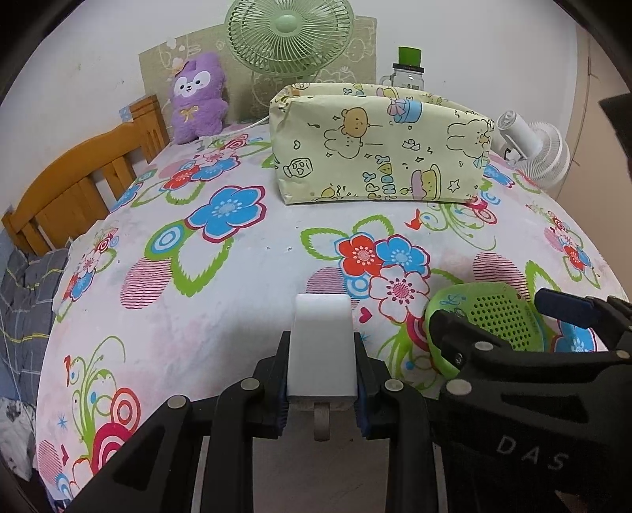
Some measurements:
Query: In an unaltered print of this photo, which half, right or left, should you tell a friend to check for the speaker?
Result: right
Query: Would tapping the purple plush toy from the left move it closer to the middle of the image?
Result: yes
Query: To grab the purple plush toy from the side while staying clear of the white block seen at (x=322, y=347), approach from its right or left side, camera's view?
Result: left
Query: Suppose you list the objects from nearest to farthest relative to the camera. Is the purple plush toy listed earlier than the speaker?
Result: no
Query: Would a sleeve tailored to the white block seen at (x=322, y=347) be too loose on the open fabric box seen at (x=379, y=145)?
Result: no
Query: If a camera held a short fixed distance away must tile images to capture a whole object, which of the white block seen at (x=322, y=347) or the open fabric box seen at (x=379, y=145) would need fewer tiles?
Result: the white block
